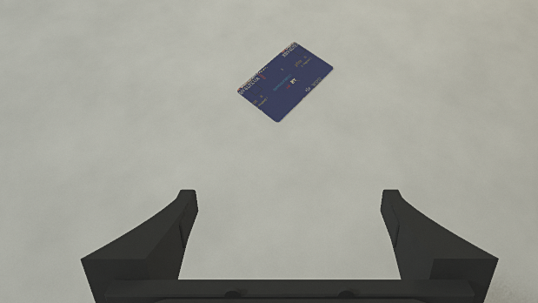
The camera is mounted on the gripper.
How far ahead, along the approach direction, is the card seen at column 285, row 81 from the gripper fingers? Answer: 7.3 in
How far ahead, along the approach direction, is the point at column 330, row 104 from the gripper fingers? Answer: 6.5 in
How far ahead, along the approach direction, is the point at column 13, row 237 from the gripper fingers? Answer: 2.5 in
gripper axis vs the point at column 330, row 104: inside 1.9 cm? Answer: no
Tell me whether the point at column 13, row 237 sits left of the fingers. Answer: yes
